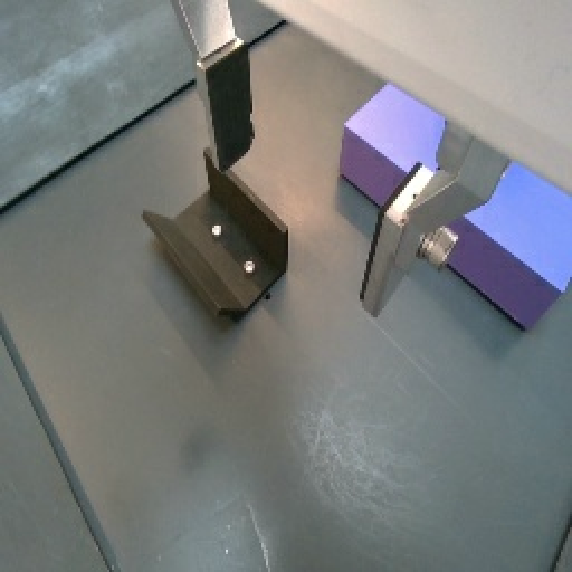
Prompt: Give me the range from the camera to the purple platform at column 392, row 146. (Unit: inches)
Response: Approximately 14.1 inches

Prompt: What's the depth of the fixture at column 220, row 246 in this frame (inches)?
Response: Approximately 14.3 inches

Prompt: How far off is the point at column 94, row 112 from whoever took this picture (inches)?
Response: Approximately 16.9 inches

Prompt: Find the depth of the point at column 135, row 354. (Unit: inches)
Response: Approximately 12.5 inches

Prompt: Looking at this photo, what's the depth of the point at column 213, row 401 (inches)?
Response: Approximately 11.8 inches

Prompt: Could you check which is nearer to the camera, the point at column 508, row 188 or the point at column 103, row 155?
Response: The point at column 508, row 188

